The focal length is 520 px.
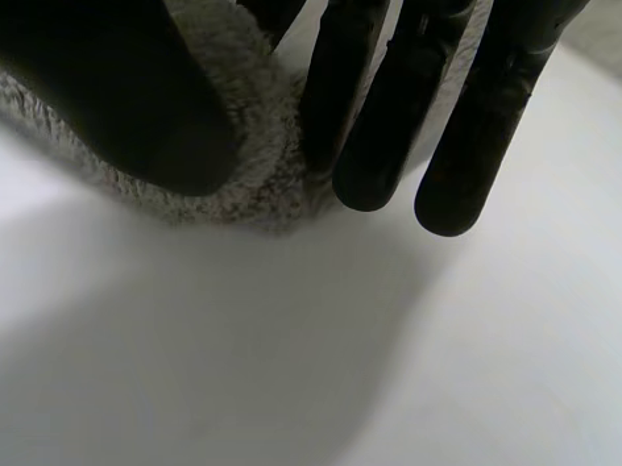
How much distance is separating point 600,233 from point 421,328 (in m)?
0.184

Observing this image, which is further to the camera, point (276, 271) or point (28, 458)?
point (276, 271)

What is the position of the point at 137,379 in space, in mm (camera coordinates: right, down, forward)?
(-87, 74, 258)

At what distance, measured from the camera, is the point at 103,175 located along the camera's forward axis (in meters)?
0.307

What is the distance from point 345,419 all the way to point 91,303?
0.488 feet

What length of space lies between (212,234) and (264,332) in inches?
2.64

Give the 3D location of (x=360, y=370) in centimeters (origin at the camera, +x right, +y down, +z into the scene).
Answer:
(2.8, 7.8, 29.8)

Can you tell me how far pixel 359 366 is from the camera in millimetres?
300

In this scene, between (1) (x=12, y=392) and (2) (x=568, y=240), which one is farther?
(2) (x=568, y=240)

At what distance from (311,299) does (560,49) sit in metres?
0.430

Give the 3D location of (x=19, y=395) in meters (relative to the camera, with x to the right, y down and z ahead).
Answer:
(-0.137, 0.076, 0.237)

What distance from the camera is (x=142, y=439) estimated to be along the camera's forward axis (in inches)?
9.66

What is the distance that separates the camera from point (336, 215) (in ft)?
1.145

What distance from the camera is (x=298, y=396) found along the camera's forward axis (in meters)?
0.279

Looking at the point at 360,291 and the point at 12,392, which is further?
the point at 360,291

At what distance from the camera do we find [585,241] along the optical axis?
0.400 metres

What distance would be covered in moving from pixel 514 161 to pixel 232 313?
0.899 ft

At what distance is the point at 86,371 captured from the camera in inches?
9.91

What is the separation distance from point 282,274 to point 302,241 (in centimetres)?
2.8

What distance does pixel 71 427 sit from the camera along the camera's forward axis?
0.238m

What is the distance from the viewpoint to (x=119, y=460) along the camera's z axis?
238mm
